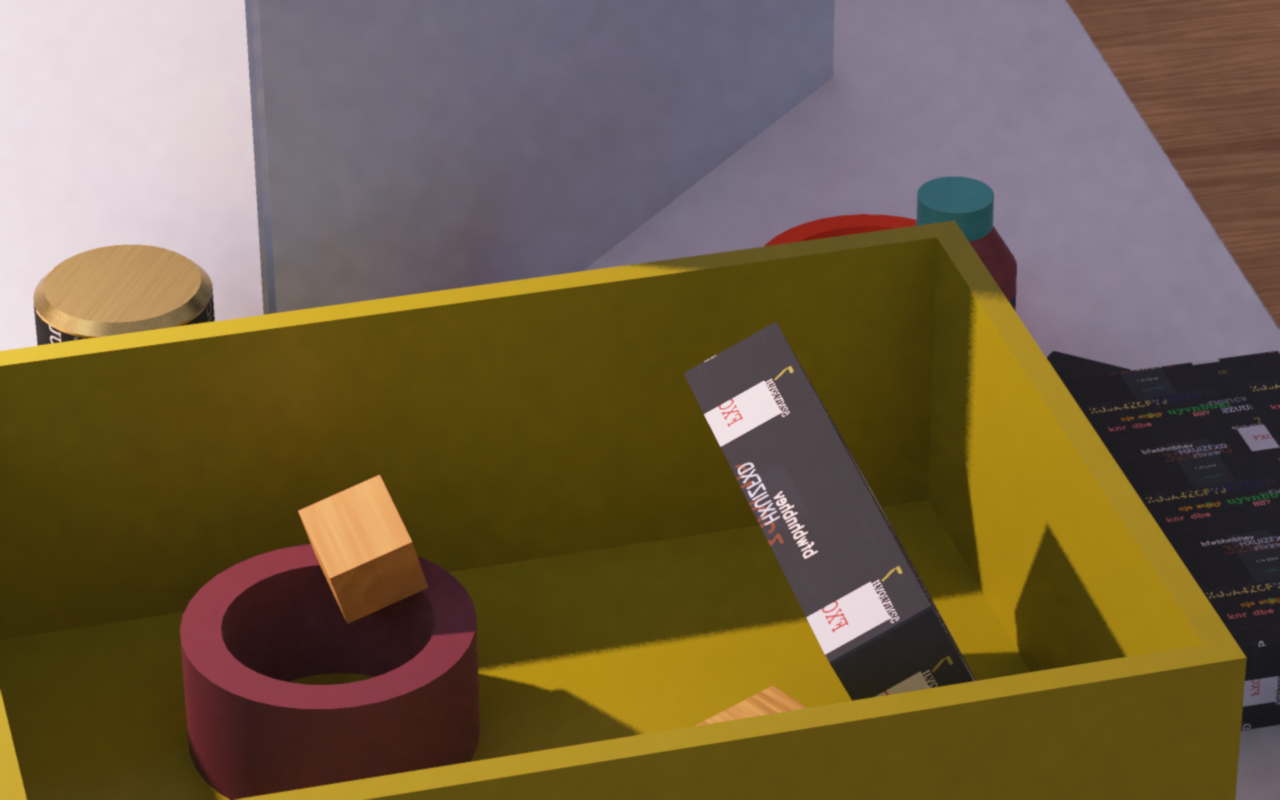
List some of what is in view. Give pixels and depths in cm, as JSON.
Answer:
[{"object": "cube", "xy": [363, 549], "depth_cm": 155.7}]

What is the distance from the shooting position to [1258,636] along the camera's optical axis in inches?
61.99

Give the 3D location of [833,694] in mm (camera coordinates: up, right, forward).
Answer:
(-107, 70, 1608)

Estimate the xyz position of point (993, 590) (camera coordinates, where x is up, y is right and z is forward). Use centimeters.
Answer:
(-7.1, 13.2, 165.0)

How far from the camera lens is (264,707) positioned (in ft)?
5.000

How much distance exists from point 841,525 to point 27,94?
413mm

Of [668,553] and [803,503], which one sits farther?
[668,553]

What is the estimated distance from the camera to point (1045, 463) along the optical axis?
1.566 metres

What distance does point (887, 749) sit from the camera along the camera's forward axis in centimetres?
140.2

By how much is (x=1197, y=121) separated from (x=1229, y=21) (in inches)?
7.76

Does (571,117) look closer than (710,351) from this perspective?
No

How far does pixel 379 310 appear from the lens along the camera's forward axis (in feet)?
5.298

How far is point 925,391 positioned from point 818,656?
125 millimetres

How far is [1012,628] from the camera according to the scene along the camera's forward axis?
5.358ft

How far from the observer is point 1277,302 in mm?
3528

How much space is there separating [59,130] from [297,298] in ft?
0.369

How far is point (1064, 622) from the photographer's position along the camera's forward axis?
1570 millimetres
